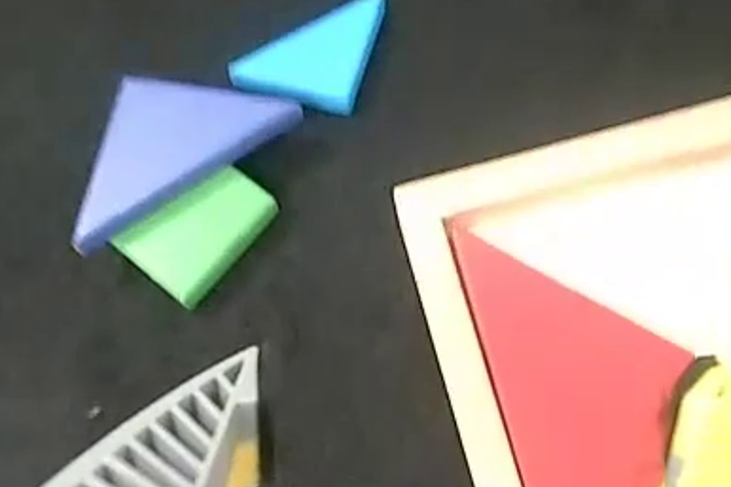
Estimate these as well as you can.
**Question:** is the green square thinner than 60 mm across
**Answer:** yes

**Question:** Report the depth value at the green square. (Unit: millimeters) Roughly is fine. Leave out the unit.
**Answer:** 212

**Question:** What's farther from the viewpoint: the red triangle at (x=567, y=402) or the blue triangle at (x=320, y=50)?
**Answer:** blue triangle

**Question:** The green square, length end to end, in millimeters? Roughly is fine. Leave out the unit.
**Answer:** 35

